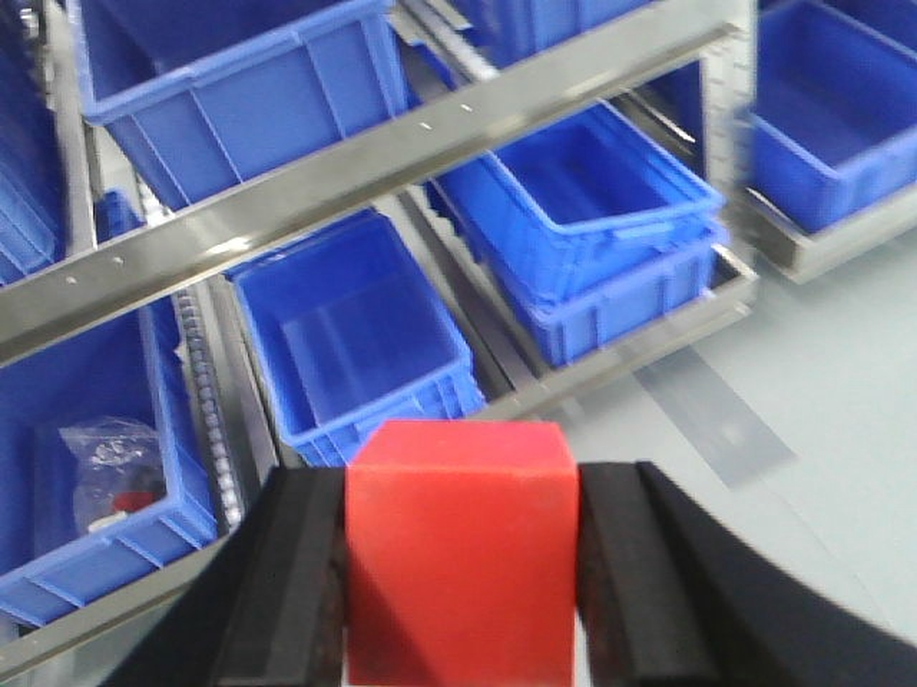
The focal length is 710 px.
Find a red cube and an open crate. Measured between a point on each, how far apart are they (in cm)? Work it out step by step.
Red cube: at (460, 501), depth ~ 10.2 cm
Open crate: at (351, 337), depth ~ 137.7 cm
Gap in the image plane ~ 20.6 cm
Depth gap = 137.7 - 10.2 = 127.5 cm
Distance = sqrt(gap in the image plane**2 + depth gap**2) = sqrt(20.6**2 + 127.5**2) = 129.2 cm
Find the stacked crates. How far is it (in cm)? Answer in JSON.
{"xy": [601, 231], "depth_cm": 105.1}
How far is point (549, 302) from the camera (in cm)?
111.7
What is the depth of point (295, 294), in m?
1.409
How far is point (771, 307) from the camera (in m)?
1.468
